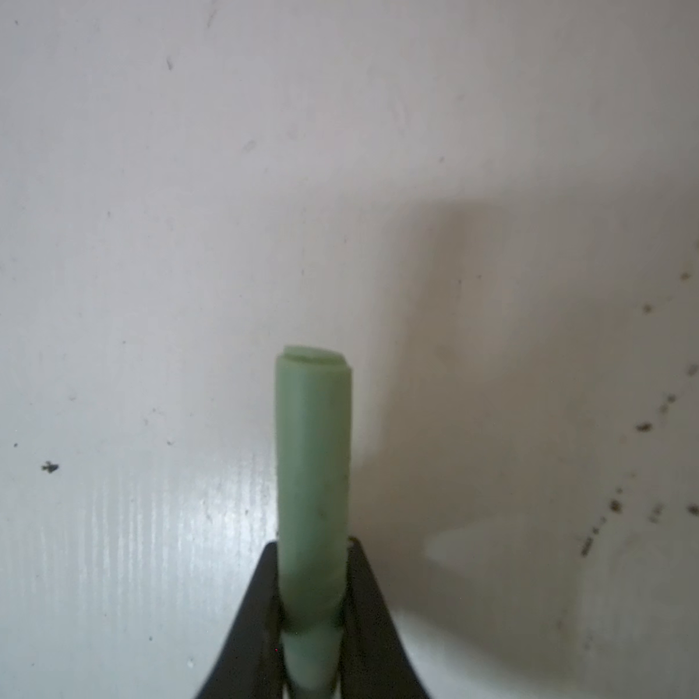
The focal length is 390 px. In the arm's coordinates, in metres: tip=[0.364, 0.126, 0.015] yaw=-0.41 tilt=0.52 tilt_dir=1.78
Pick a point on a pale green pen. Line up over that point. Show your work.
Pale green pen: at (310, 663)
Where the gripper would land: (308, 565)
Offset right in the image: about 0.008 m
Offset up in the image: about -0.005 m
Image right, in the arm's axes = (cos(yaw), sin(yaw)) = (cos(-0.41), sin(-0.41)) = (0.917, -0.399)
Image up, in the arm's axes = (-sin(yaw), cos(yaw)) = (0.399, 0.917)
Move = offset right * image right + offset up * image up = 0.008 * (0.917, -0.399) + (-0.005) * (0.399, 0.917) = (0.005, -0.008) m
Target = tip + move = (0.364, 0.126) + (0.005, -0.008) = (0.369, 0.118) m
Distance to move = sqrt(0.005^2 + (-0.008)^2) = 0.009 m
Lined up before the move (within 0.02 m)? 0.009 < 0.02, so yes
